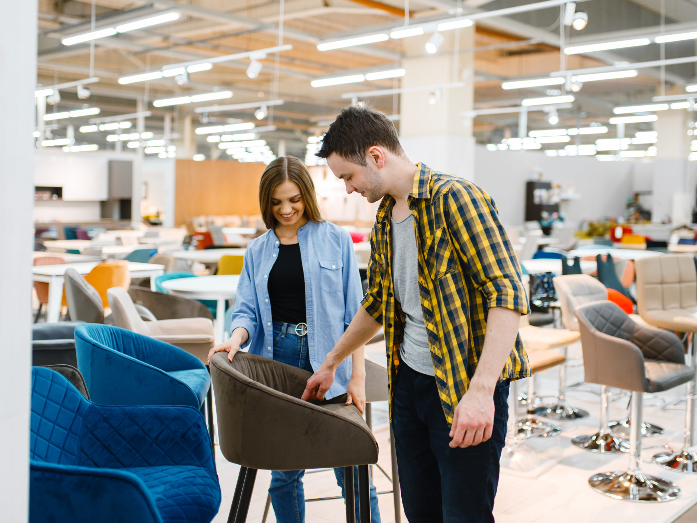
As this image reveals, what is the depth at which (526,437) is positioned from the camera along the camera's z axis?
4203 mm

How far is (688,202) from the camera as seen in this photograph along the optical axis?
17.9 m

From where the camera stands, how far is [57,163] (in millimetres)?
18221

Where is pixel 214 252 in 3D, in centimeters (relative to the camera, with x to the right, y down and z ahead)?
(-159, -11, 816)

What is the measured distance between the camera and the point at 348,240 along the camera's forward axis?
242 cm

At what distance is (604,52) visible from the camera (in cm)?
1572

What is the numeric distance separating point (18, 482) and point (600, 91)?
19.9m

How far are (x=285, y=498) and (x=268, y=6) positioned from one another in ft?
41.6

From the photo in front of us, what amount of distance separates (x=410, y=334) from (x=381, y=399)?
2.67 ft

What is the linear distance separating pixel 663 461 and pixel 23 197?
3.74 m

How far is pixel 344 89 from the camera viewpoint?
2030 centimetres

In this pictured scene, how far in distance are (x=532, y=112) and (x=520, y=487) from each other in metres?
17.7

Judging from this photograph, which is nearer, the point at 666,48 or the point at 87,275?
the point at 87,275

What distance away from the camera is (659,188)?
1821 cm

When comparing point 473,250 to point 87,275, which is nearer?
point 473,250

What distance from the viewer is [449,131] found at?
13947 millimetres

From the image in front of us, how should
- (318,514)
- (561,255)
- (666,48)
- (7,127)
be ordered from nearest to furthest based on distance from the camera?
(7,127)
(318,514)
(561,255)
(666,48)

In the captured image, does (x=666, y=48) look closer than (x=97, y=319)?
No

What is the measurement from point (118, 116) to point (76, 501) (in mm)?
20284

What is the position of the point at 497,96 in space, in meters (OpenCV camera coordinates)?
(4.29, -4.76, 19.56)

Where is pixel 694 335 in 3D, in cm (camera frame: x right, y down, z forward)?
(210, 45, 409)

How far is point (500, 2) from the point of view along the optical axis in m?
13.2

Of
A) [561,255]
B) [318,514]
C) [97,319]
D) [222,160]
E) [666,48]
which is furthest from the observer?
[222,160]
